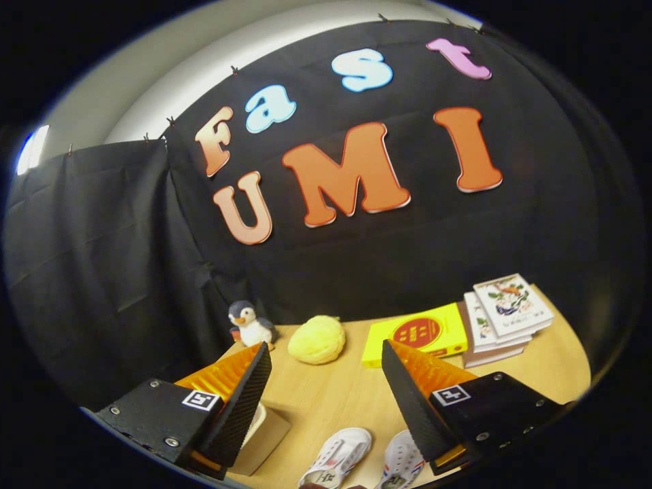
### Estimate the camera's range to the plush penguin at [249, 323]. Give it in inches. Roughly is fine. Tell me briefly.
In this image, the depth of the plush penguin at [249, 323] is roughly 26 in.

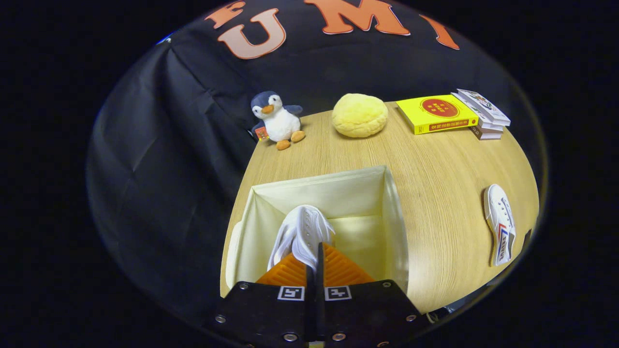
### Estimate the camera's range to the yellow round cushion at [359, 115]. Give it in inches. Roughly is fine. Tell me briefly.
In this image, the depth of the yellow round cushion at [359, 115] is roughly 14 in.

